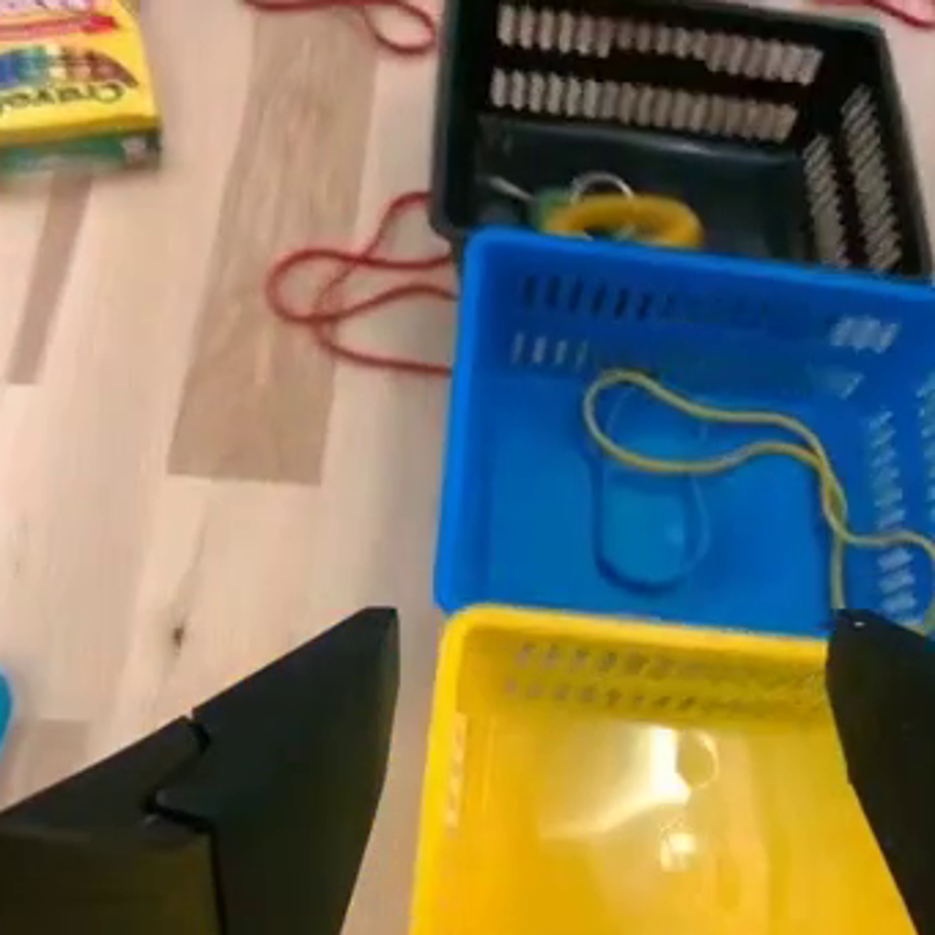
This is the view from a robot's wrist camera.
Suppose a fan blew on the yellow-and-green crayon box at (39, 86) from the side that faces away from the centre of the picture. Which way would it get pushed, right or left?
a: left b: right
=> b
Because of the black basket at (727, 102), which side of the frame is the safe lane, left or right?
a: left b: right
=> a
